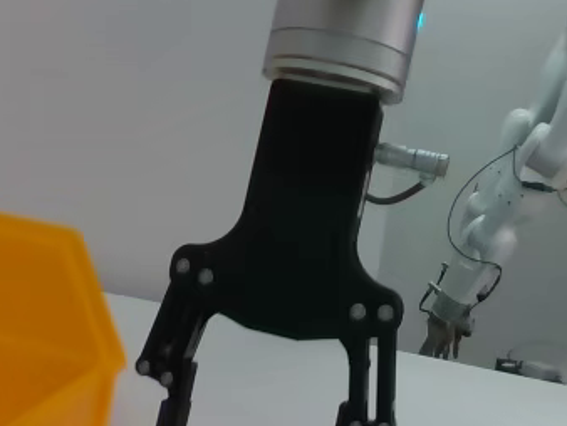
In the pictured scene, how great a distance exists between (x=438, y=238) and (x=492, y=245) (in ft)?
1.545

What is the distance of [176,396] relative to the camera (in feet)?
1.434

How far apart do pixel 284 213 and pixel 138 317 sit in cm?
39.3

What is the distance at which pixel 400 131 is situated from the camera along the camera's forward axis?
233.7 centimetres

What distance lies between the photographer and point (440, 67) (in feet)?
7.551

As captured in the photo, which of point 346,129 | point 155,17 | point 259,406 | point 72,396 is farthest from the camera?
point 155,17

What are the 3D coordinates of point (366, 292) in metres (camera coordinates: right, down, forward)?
(0.033, 0.031, 0.406)

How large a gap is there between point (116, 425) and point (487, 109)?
72.70 inches

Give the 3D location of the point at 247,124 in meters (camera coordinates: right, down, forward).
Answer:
(-0.029, -0.070, 0.811)

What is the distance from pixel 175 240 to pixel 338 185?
45.1cm

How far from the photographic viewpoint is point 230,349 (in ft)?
2.405

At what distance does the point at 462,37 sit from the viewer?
2.283 meters

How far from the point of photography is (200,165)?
820 millimetres

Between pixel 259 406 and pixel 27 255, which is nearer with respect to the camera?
pixel 27 255

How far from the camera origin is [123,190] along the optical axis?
0.830 meters

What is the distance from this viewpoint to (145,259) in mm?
837

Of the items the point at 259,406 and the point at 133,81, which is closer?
the point at 259,406

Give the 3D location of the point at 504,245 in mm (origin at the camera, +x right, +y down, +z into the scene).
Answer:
(400, 59, 1892)

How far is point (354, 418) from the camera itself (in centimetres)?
43.5

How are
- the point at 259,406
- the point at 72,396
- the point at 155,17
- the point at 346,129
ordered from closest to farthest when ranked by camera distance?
the point at 346,129, the point at 72,396, the point at 259,406, the point at 155,17

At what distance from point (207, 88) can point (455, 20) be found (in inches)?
61.72

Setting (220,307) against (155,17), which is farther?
(155,17)
